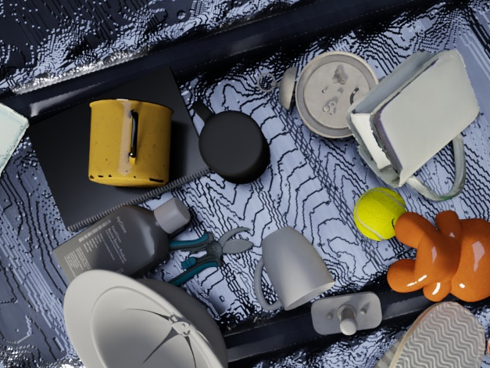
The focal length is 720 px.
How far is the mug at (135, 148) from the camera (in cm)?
86.6
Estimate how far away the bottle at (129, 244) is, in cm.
90.6
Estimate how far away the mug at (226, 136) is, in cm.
89.0
